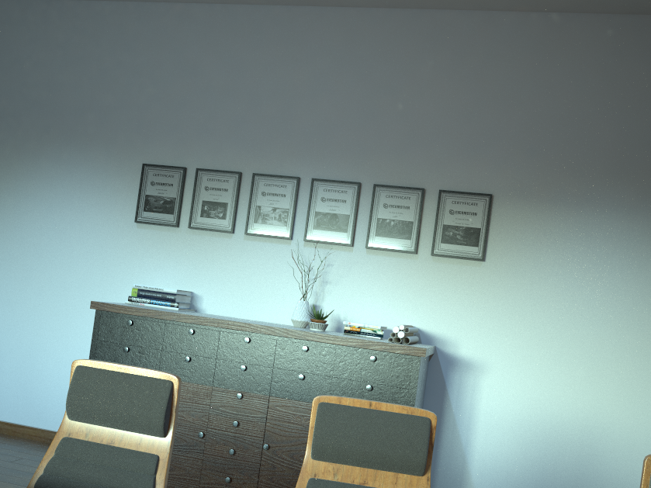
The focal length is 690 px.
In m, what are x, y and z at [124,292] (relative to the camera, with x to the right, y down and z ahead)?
(-1.63, 0.39, 5.57)

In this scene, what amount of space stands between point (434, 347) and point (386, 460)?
2.91m

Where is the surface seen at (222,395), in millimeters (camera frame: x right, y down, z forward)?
(-687, 1006, 4510)

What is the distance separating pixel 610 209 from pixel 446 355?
1.52 metres

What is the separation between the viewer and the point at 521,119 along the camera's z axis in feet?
16.5

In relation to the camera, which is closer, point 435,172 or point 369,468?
point 369,468

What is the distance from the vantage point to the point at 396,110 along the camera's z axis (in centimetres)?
524

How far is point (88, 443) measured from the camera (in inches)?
86.4

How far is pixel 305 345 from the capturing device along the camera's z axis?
4426 mm

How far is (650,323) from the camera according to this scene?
4.65m

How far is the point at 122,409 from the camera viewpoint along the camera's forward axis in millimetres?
2177

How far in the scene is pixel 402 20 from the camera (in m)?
5.32

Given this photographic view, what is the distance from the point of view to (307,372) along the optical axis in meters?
4.40

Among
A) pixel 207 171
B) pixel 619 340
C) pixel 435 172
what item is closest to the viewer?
pixel 619 340

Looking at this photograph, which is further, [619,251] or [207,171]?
[207,171]

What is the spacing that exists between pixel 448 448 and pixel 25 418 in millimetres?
3475

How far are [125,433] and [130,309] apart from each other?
8.56ft

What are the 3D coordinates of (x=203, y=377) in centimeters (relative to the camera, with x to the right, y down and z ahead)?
(-82, 89, 456)

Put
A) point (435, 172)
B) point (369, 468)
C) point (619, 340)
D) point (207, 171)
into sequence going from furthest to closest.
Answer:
1. point (207, 171)
2. point (435, 172)
3. point (619, 340)
4. point (369, 468)

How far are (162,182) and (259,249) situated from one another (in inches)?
39.0

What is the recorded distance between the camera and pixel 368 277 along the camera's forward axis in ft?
16.8

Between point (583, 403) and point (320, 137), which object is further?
point (320, 137)

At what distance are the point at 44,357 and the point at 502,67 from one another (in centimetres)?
429
